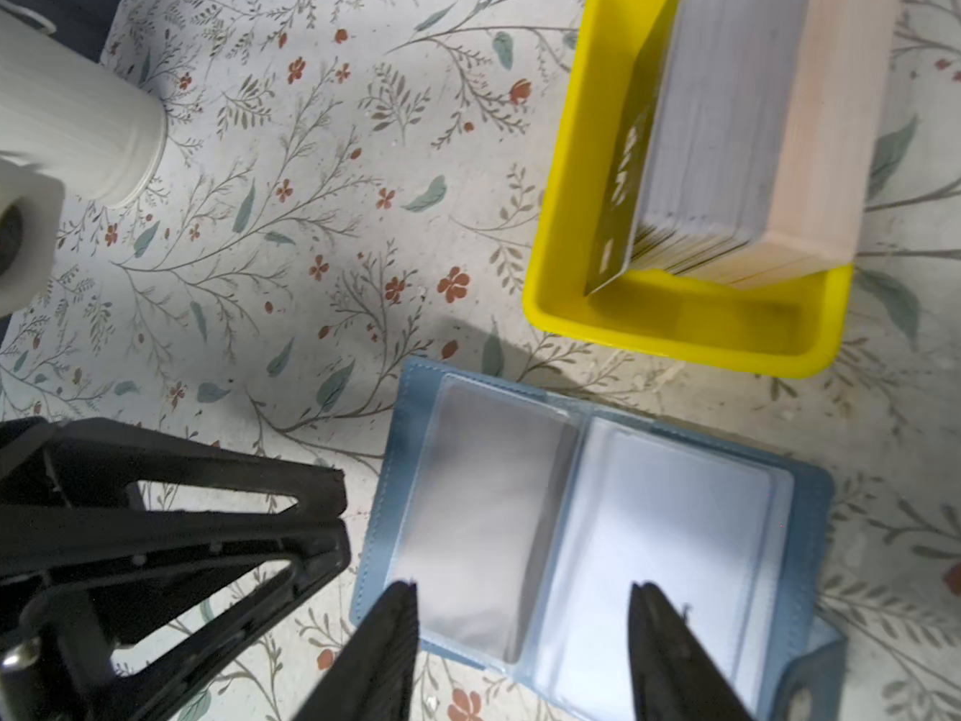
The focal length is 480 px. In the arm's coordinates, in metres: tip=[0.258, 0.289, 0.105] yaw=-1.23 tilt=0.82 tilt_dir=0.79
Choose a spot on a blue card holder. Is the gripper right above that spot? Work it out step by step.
Blue card holder: at (800, 635)
Going straight down, the gripper lands at: (632, 550)
Error right in the picture ≈ 0.050 m
Error up in the picture ≈ -0.020 m
Picture right, in the arm's axes = (cos(yaw), sin(yaw)) = (cos(-1.23), sin(-1.23)) = (0.334, -0.942)
Picture up, in the arm's axes = (-sin(yaw), cos(yaw)) = (0.942, 0.334)
Move = error right · picture right + error up · picture up = 0.050 · (0.334, -0.942) + (-0.020) · (0.942, 0.334) = (-0.002, -0.054) m
Target = tip + move = (0.258, 0.289) + (-0.002, -0.054) = (0.256, 0.235) m
Distance to move = √((-0.002)² + (-0.054)²) = 0.054 m
Lined up (within 0.02 m)? 0.054 ≥ 0.02, so no
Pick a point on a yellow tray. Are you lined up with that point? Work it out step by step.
Yellow tray: at (771, 329)
Going straight down, the gripper lands at: (632, 550)
Error right in the picture ≈ 0.052 m
Error up in the picture ≈ 0.071 m
Picture right, in the arm's axes = (cos(yaw), sin(yaw)) = (cos(-1.23), sin(-1.23)) = (0.334, -0.942)
Picture up, in the arm's axes = (-sin(yaw), cos(yaw)) = (0.942, 0.334)
Move = error right · picture right + error up · picture up = 0.052 · (0.334, -0.942) + 0.071 · (0.942, 0.334) = (0.084, -0.025) m
Target = tip + move = (0.258, 0.289) + (0.084, -0.025) = (0.342, 0.264) m
Distance to move = √(0.084² + (-0.025)²) = 0.088 m
Lined up (within 0.02 m)? 0.088 ≥ 0.02, so no
